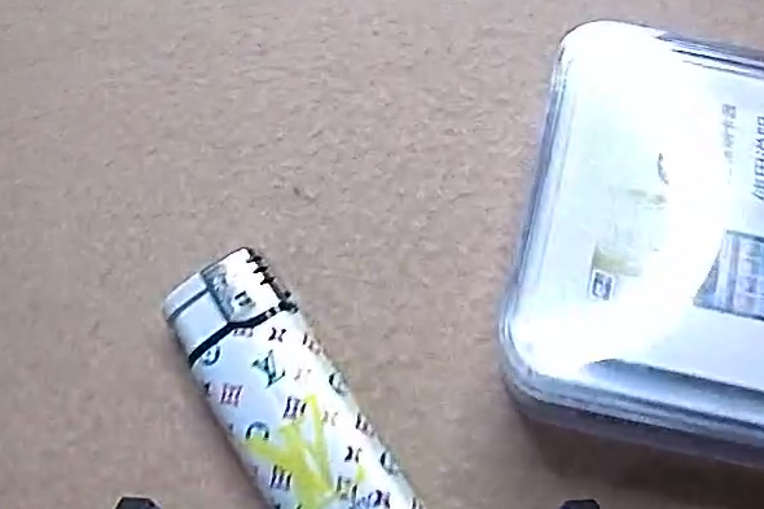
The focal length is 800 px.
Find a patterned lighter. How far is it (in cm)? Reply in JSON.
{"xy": [333, 483], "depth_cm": 13.5}
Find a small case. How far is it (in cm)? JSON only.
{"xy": [714, 284], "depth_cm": 11.9}
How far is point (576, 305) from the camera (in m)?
0.123
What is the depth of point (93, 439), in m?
0.159
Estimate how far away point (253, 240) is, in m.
0.167
